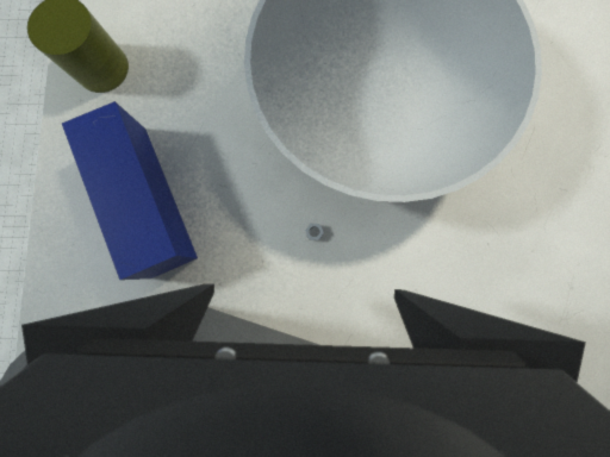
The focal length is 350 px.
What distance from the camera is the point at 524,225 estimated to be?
0.21m

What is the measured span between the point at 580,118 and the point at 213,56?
0.770ft

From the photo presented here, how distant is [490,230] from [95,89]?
0.26 m

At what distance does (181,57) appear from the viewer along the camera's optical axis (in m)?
0.22

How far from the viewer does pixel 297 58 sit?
204 mm

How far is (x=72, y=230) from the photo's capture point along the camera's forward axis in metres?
0.21

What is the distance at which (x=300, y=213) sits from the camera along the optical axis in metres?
0.21

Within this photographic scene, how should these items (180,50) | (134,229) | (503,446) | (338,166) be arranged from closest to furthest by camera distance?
(503,446), (134,229), (338,166), (180,50)

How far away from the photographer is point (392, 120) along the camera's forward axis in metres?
0.21

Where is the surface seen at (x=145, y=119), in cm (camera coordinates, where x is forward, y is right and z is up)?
(21.9, -10.0, 6.9)

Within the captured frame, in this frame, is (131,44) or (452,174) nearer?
(452,174)

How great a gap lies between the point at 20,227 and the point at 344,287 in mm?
933

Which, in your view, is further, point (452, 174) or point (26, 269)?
point (26, 269)

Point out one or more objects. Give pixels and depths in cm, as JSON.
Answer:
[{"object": "cylinder", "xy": [78, 44], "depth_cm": 18.3}, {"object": "block", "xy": [129, 193], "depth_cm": 17.7}, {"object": "bowl", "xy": [393, 89], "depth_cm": 21.6}, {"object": "nut", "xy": [317, 226], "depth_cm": 20.4}]

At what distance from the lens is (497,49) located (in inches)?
7.32

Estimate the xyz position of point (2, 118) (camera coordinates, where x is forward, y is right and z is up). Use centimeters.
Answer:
(85.9, -74.6, 27.2)

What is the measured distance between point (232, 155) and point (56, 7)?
0.387ft

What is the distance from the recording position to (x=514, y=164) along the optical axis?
214 millimetres
